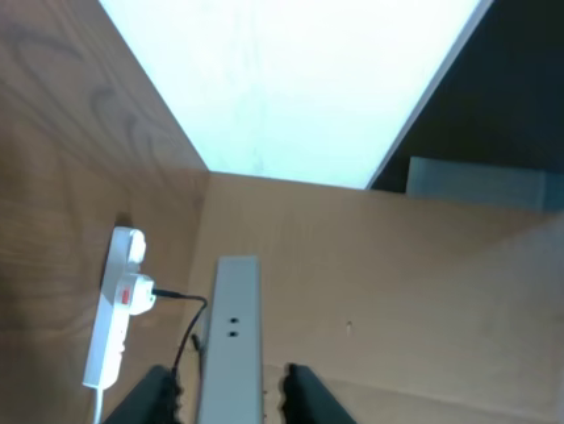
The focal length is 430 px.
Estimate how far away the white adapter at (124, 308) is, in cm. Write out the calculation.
Physical size ~ 20.5 cm
Edges: (109, 386), (140, 230)
Size in pixels = sqrt((140 - 109)**2 + (386 - 230)**2) = 159 px
Depth = focal length * physical size / size in pixels = 430 * 20.5 / 159 = 55.4 cm
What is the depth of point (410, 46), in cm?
42.0
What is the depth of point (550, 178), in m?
0.868
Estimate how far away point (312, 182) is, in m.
0.962
